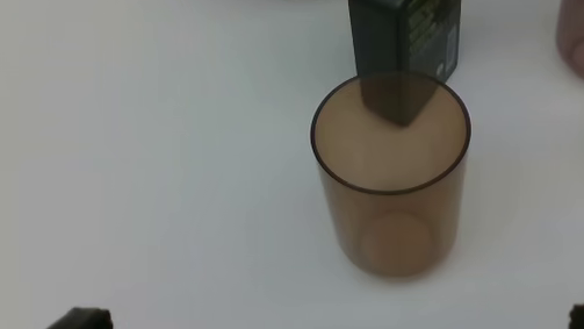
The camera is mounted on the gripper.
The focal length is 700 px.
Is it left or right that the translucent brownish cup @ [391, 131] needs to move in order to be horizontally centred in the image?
Left.
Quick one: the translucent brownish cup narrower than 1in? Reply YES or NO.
NO.
